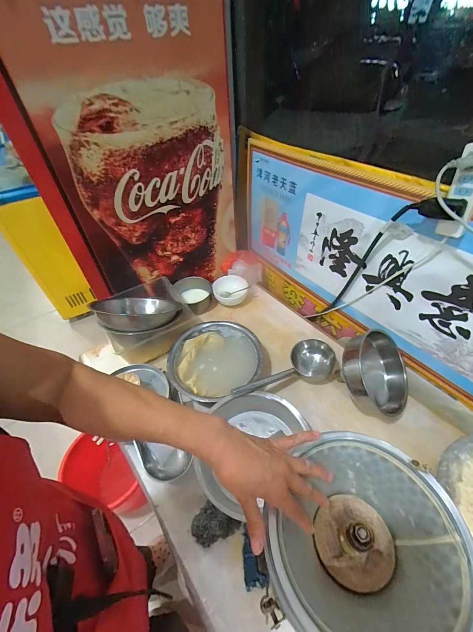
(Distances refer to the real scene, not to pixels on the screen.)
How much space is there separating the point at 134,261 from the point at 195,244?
26.2cm

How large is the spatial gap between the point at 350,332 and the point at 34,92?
3.899 ft

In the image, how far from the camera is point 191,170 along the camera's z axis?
0.978m

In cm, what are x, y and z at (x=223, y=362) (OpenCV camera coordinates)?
(-4.4, 15.9, 93.3)

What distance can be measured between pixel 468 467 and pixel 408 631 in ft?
1.684

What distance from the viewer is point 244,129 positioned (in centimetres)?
111.9

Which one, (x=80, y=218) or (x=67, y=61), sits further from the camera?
(x=80, y=218)

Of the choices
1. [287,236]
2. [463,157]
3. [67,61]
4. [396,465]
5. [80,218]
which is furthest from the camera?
[287,236]

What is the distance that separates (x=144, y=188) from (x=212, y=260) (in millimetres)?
438

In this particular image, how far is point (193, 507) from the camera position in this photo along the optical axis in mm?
714

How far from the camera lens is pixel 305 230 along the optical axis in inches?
39.78

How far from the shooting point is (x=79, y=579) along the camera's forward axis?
1.037 ft

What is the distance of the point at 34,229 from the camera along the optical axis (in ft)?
4.520

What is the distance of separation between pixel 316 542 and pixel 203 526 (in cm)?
37.2

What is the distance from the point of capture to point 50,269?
1559 millimetres

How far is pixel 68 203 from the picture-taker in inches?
33.96

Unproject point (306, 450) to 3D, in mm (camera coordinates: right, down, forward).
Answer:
(100, 193, 395)

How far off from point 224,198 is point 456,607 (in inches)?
46.49

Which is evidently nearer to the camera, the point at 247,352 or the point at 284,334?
the point at 247,352

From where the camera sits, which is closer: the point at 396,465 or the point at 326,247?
the point at 396,465

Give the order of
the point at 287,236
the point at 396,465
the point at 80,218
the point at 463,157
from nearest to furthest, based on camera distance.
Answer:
the point at 396,465 < the point at 463,157 < the point at 80,218 < the point at 287,236

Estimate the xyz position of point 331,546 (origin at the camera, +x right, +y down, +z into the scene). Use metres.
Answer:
(0.128, 0.312, 0.371)

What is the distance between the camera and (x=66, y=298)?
1769 millimetres
